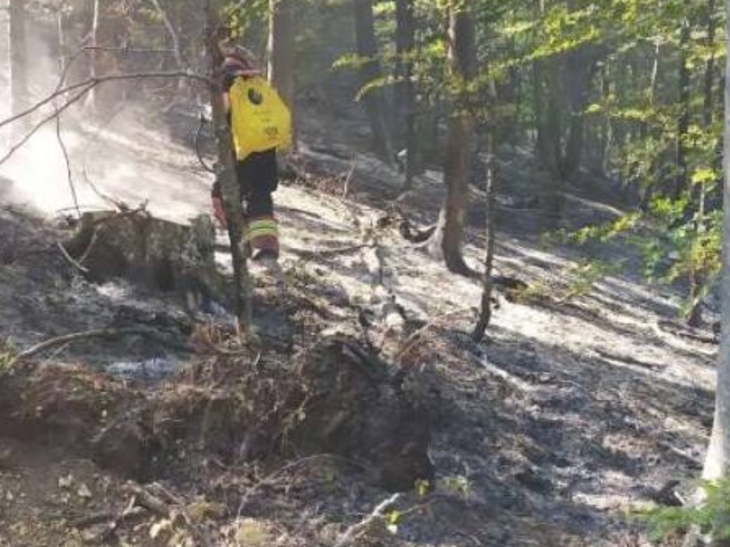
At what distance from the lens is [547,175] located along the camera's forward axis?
67.3ft

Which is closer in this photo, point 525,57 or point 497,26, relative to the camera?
point 525,57

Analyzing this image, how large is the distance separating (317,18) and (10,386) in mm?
20028

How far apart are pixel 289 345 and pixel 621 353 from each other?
4205 mm

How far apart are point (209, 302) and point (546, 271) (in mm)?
6914

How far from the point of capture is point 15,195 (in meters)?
8.30

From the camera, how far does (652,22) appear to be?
6.55 meters

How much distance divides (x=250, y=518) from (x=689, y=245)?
3410 mm

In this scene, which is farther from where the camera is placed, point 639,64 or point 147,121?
point 639,64

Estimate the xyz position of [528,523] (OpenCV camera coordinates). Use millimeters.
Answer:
(764, 1210, 4760)

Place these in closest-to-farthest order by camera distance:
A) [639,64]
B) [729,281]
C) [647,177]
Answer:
[729,281] → [647,177] → [639,64]

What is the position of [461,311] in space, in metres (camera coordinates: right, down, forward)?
(0.80, 0.32, 8.30)

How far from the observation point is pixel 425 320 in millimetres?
7402

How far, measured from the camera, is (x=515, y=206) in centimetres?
1912

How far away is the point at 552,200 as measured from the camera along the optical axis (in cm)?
1866

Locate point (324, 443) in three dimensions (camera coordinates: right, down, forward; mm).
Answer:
(-216, 839, 4649)

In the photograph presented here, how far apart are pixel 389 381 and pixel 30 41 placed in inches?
594

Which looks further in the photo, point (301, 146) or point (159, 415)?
point (301, 146)

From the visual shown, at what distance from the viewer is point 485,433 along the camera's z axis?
564 cm

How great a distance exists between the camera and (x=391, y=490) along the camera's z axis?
15.1 feet

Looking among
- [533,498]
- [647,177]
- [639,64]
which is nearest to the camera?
[533,498]

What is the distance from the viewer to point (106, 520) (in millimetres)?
3884

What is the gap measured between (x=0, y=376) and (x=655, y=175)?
546cm
